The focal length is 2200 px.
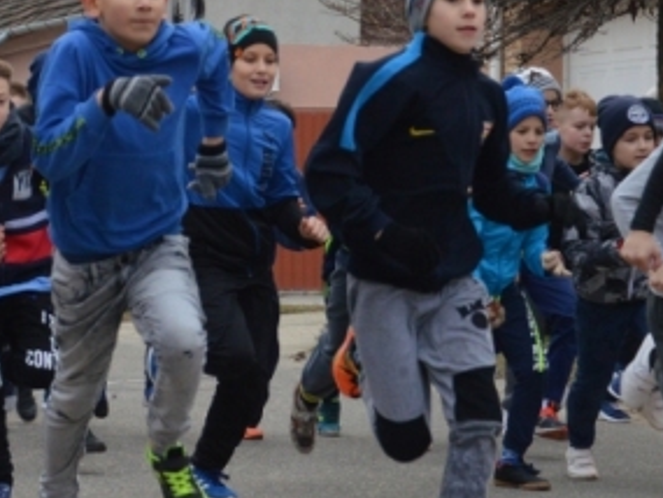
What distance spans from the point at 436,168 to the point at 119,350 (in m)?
12.1

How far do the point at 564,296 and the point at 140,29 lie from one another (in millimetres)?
4409

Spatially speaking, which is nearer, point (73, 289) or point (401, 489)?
point (73, 289)

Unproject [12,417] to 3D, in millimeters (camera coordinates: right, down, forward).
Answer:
(-1916, 1015, 13160)

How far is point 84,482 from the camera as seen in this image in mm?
9945

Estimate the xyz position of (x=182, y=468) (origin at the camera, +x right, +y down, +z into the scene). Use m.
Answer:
(-0.48, 0.70, 7.01)

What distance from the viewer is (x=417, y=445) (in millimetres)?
6731

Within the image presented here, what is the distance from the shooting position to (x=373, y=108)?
6.54m

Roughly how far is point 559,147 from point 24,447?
10.9 feet

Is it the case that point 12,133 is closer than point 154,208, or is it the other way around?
point 154,208

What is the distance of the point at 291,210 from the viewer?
940 centimetres

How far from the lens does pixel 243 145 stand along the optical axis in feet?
30.6

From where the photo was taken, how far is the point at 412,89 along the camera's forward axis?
6.55 m

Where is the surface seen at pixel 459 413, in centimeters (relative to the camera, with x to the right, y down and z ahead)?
(38, 49, 657)

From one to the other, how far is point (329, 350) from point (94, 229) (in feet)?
11.2

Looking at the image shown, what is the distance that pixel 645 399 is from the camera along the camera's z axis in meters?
8.74

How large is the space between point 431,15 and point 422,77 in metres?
0.20

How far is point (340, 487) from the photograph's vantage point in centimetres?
978

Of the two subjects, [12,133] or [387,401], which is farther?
[12,133]

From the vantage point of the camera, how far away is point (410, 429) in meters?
6.68

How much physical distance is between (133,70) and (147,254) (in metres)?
0.58
